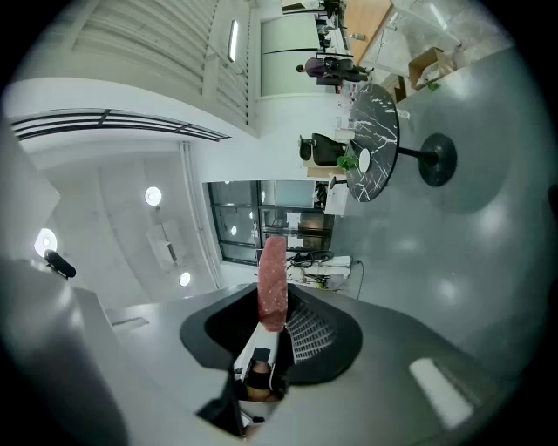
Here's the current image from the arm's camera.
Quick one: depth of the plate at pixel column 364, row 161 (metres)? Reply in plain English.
From where the picture was taken, the plate at pixel column 364, row 161 is about 0.724 m away.
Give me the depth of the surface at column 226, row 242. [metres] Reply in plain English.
The camera is separated from the surface at column 226, row 242 by 5.441 m.
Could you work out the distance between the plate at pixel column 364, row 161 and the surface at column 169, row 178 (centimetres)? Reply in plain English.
The plate at pixel column 364, row 161 and the surface at column 169, row 178 are 489.9 cm apart.
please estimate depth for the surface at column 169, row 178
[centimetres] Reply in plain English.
The distance between the lens and the surface at column 169, row 178 is 337.1 cm.
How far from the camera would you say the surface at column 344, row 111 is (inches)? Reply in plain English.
Seen from the camera, the surface at column 344, row 111 lies at a depth of 99.4 in.
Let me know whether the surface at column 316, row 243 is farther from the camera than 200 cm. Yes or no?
Yes.
